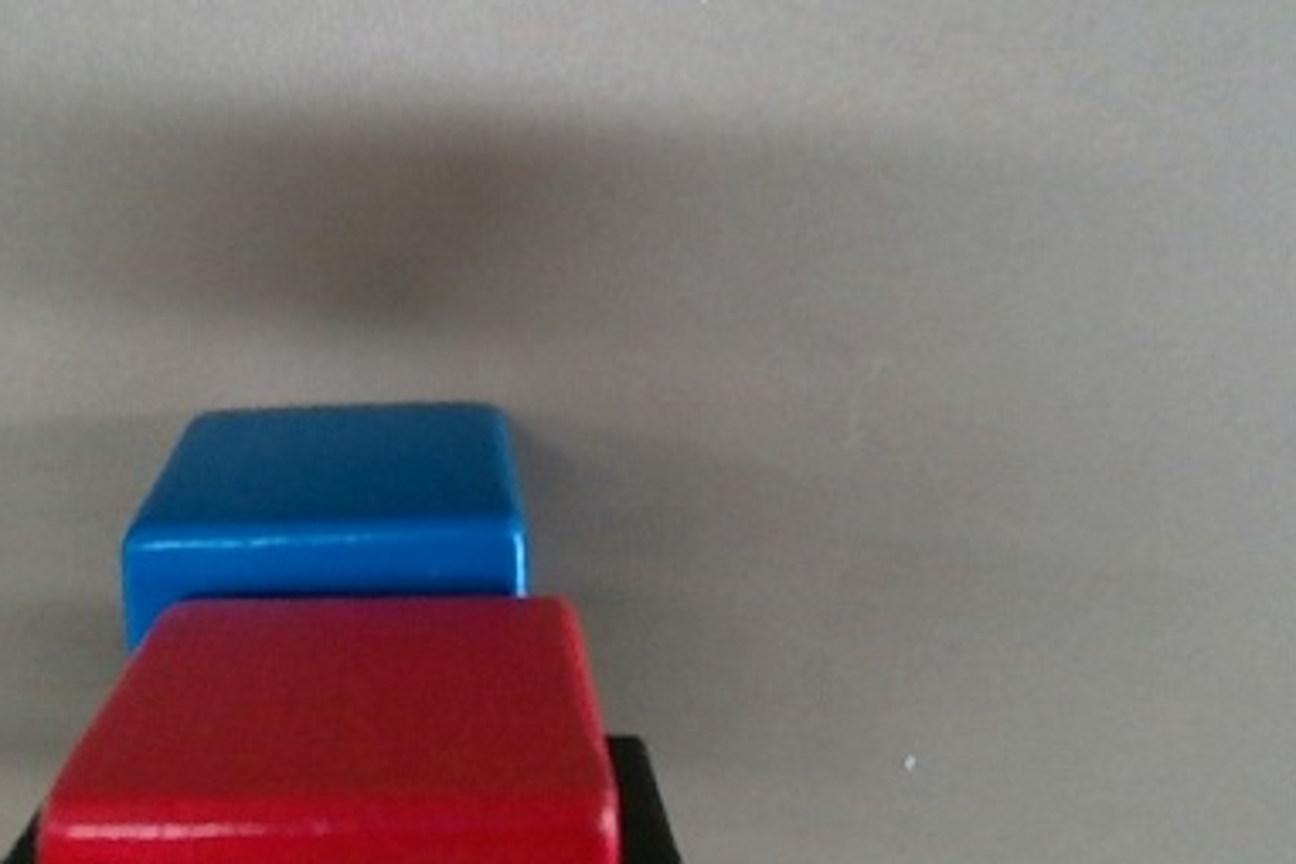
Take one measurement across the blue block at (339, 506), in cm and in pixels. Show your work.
Physical span ≈ 5.0 cm
Opposite edges: (126, 536), (514, 482)
Span in the image = √((514 - 126)² + (536 - 482)²) = 392 px
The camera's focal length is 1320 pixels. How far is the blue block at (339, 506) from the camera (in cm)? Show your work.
Depth = focal length · physical span / span in the image = 1320 · 5.0 / 392 = 16.8 cm
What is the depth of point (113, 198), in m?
0.198
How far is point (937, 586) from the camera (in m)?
0.217
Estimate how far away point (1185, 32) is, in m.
0.197
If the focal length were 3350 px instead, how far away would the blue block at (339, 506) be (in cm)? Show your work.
Depth = focal length · physical span / span in the image = 3350 · 5.0 / 392 = 42.7 cm
